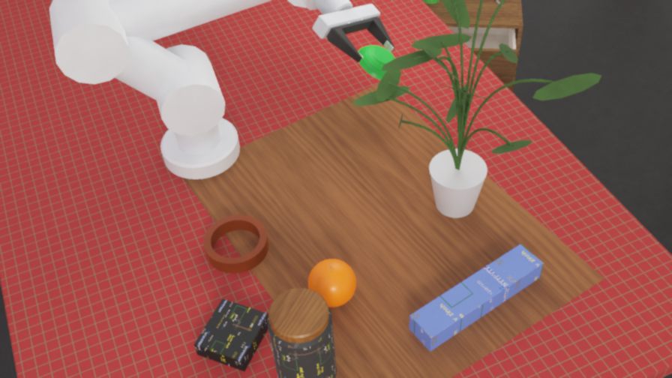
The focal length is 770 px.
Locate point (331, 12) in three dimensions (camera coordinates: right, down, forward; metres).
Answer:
(-0.008, -0.307, 1.341)

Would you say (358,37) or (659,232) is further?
(659,232)

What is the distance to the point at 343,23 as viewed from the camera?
4.338 ft

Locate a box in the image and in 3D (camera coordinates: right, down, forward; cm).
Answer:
(232, 334), at (-14.2, 20.1, 106.5)

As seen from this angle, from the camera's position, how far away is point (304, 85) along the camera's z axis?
4.853 ft

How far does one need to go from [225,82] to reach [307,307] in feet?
2.23

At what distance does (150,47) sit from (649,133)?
1.98 meters

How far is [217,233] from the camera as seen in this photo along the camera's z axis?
1214 mm

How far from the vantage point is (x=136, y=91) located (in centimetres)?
149.0

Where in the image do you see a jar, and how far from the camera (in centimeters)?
(301, 335), 91.7 centimeters

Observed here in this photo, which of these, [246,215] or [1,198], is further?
[1,198]

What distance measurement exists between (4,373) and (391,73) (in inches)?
59.46

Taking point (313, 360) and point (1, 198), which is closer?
point (313, 360)

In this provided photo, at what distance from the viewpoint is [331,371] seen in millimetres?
1007

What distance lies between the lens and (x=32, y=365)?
1.08 meters

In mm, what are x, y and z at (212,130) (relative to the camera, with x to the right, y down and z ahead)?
(-206, -97, 1291)

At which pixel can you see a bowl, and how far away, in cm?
(375, 60), 130.8 cm

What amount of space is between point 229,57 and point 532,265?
0.76 meters

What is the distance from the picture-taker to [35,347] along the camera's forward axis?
3.606 ft

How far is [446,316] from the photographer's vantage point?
1.06 metres
